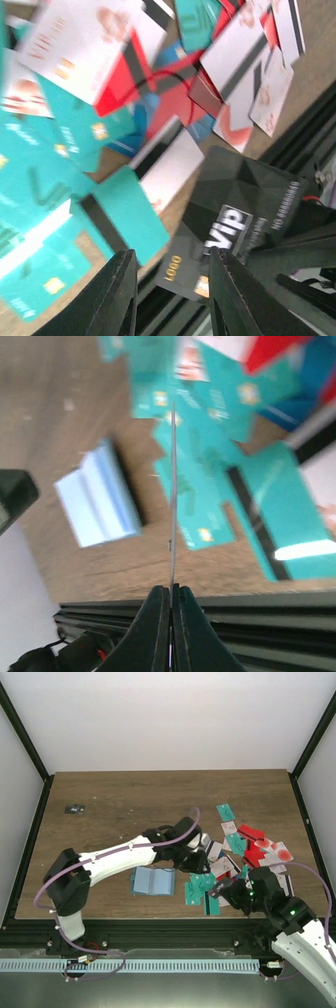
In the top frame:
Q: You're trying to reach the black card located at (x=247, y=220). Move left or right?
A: right
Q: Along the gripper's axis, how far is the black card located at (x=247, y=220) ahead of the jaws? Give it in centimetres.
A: 5.5 centimetres
